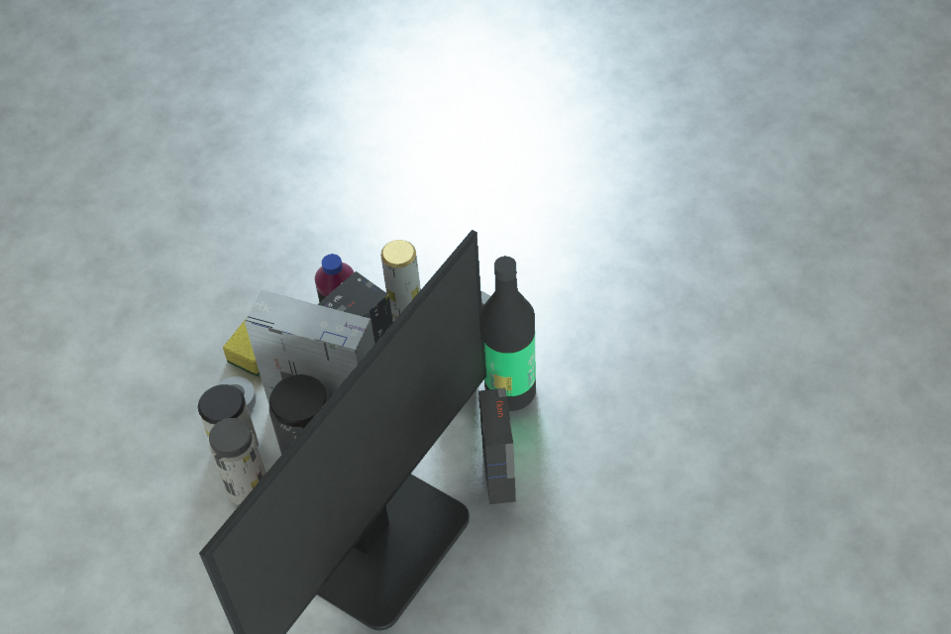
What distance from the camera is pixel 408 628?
194.5 centimetres

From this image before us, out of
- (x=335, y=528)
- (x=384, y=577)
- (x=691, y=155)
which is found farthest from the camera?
(x=691, y=155)

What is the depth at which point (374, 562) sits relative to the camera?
6.539ft

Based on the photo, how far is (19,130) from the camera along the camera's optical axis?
251.5cm

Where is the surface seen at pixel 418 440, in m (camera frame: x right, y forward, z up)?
(-0.076, 1.951, -0.165)

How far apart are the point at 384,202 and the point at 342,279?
258mm

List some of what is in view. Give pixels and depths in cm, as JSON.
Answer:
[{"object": "bottle", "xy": [509, 338], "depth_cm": 198.7}, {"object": "jar", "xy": [236, 458], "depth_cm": 195.7}]

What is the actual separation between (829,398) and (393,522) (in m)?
0.66

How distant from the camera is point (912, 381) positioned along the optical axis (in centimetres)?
213.8

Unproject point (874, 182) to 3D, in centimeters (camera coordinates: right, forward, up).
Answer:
(64.7, 236.5, 21.8)

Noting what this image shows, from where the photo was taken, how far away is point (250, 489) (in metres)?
2.02

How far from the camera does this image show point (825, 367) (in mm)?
2160

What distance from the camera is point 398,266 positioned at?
2138mm

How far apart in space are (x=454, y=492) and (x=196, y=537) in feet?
1.20

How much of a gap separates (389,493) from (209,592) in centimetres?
28.8

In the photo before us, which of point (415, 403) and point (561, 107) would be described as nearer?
point (415, 403)

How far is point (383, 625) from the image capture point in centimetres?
193.8
